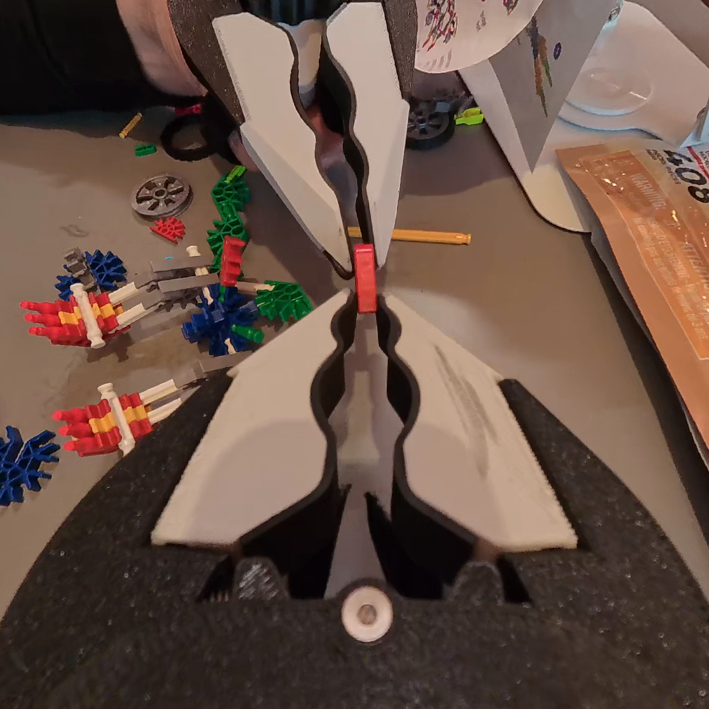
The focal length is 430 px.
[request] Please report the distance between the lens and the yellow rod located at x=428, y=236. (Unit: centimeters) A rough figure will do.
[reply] About 25 cm.
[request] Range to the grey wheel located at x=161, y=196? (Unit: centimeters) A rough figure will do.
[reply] It's about 28 cm away.
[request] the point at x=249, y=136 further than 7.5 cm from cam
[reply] yes
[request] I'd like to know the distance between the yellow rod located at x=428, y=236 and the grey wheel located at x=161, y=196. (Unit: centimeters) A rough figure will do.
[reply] It's about 18 cm.
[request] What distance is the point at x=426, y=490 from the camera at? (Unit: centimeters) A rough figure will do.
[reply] It's roughly 7 cm from the lens.
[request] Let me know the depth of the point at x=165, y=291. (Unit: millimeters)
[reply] 205 mm from the camera.
